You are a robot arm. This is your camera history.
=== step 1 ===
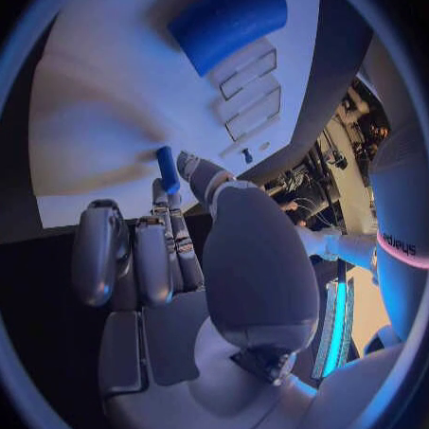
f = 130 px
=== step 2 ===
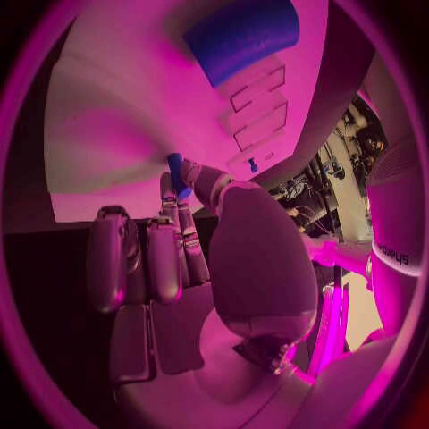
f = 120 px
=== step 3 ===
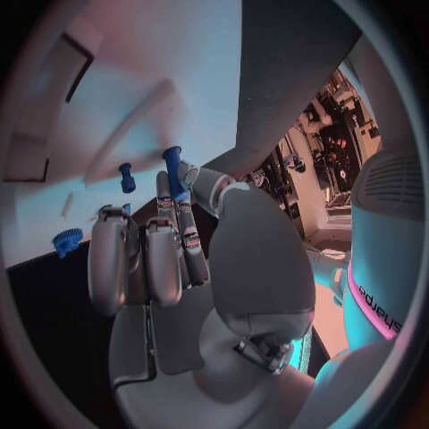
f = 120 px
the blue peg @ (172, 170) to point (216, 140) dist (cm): 8
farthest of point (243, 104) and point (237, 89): point (243, 104)
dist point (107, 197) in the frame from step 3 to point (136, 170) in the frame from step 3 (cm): 6
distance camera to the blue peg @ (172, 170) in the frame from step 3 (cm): 12
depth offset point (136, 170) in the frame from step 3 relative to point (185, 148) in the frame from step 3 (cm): -2
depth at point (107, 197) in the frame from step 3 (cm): 12
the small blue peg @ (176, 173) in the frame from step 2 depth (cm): 12
